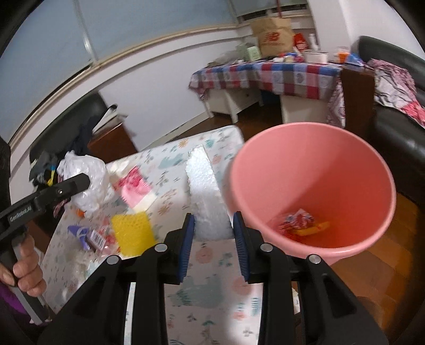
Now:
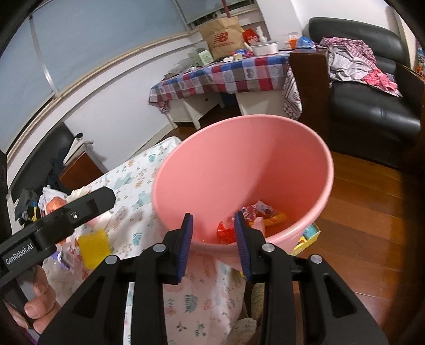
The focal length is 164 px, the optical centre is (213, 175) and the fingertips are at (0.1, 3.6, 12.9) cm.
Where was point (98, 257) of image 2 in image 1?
[136, 242]
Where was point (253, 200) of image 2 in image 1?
[297, 206]
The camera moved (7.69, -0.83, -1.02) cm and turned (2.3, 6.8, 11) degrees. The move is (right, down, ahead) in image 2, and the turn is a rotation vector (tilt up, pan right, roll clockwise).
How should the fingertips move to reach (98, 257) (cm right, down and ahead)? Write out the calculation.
Same point in image 1: (136, 242)
Lens distortion: too large to triangulate
Estimated depth ≈ 18.6 cm
Right of the camera ≈ -18.0 cm
Down from the camera ≈ 13.0 cm
From the fingertips = (right, down, depth) − fingertips = (-18.0, 13.0, 18.6) − (0.1, 3.6, 12.9) = (-18.1, 9.4, 5.7) cm
Would closing now pinch that exact spot? no
